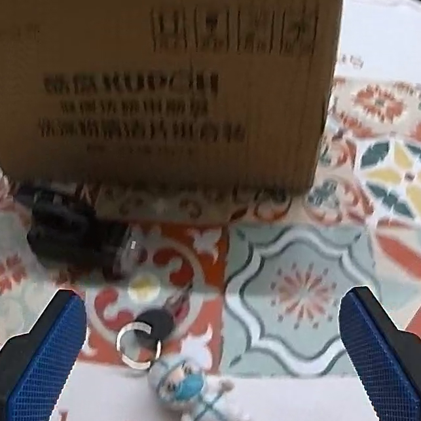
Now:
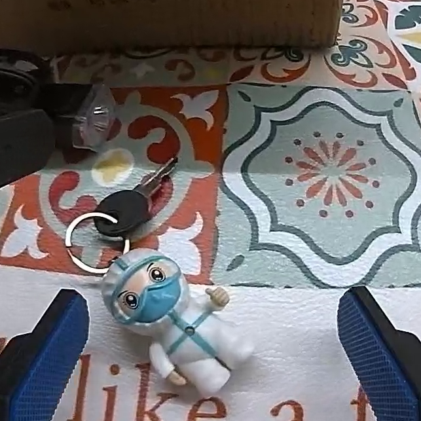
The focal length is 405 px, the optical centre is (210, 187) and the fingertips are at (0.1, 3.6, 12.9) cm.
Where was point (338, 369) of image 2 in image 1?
out of view
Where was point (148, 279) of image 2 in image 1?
[183, 374]
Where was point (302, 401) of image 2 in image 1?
out of view
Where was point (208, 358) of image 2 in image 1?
out of view
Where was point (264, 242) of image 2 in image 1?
[256, 346]
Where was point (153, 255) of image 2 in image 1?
[183, 356]
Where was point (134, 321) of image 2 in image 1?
[173, 401]
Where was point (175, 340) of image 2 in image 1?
[200, 412]
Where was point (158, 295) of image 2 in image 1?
[189, 384]
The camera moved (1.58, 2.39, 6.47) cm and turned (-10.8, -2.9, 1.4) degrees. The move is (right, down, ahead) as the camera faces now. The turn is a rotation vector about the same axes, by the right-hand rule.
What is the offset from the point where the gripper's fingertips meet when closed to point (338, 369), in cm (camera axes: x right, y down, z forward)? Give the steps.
Match in image 1: out of view, so can't triangulate
Depth ≈ 11.6 cm
Right of the camera ≈ 4.1 cm
Down from the camera ≈ 5.9 cm
Offset = (right, down, depth) - fingertips = (4.1, 5.9, 11.6) - (0.1, 3.6, 12.9) = (4.0, 2.3, -1.3) cm
Between the fingers? maybe
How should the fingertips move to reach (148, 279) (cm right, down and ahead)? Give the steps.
Match in image 1: (183, 374)
Lens distortion: large, but it mostly cancels out here
Corrected for the turn = (183, 374) rotated by (10.8, 2.9, -1.4) degrees = (208, 288)
Shift in x = 208 - 148 = 60 px
Pixels from centre = 208 - 210 = -2 px
Depth = (focal length * move right - pixels from centre * move ahead) / shift = (405 * 1.58 - (-2) * 6.47) / 60 = (639.9 - (-12.94)) / 60 = 652.84 / 60 = 10.9 cm
Right of the camera = (x - centre x) * depth / focal length = (148 - 210) * 10.9 / 405 = -1.7 cm
Down from the camera = (y - centre y) * depth / focal length = (279 - 187) * 10.9 / 405 = 2.5 cm
Offset = (right, down, depth) - fingertips = (-1.7, 2.5, 10.9) - (0.1, 3.6, 12.9) = (-1.8, -1.1, -2.0) cm
Between the fingers? maybe
